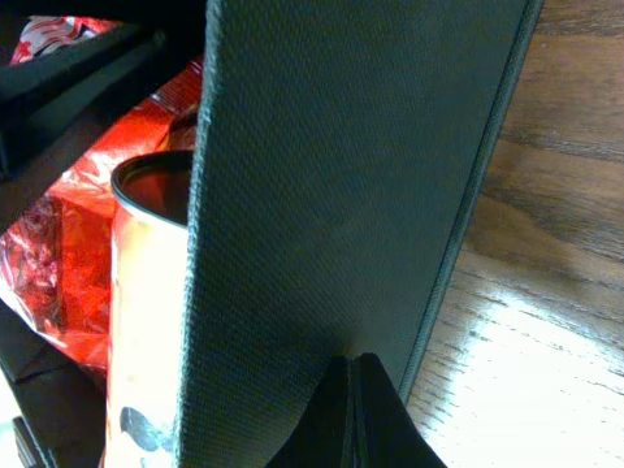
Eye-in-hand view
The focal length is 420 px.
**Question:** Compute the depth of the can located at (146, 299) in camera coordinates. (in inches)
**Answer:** 3.8 in

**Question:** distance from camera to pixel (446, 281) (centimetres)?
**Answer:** 11.6 cm

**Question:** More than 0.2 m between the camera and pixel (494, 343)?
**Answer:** No

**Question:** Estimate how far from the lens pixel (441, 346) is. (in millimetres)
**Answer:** 123 mm

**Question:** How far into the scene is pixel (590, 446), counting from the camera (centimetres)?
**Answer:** 9.7 cm

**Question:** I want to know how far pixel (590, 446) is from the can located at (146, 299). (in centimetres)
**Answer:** 11.1 cm

